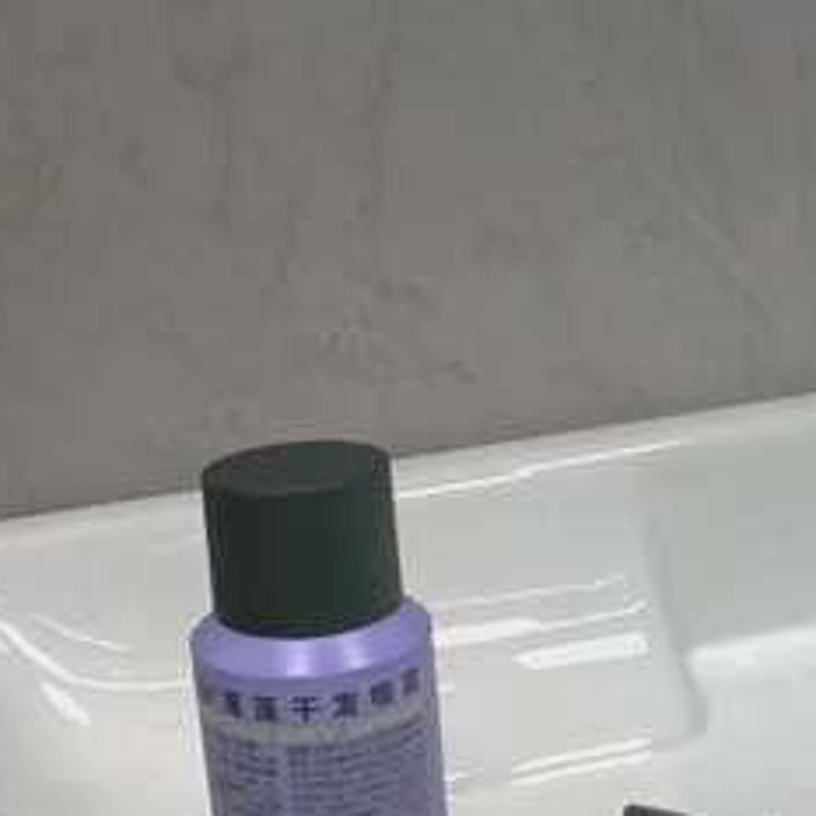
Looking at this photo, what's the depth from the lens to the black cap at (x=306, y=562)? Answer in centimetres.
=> 22.3 cm
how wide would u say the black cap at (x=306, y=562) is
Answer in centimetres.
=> 3.0 cm
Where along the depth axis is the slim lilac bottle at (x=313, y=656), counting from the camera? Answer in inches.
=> 8.8 in
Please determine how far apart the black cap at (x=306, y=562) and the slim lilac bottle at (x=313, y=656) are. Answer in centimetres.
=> 1.5 cm
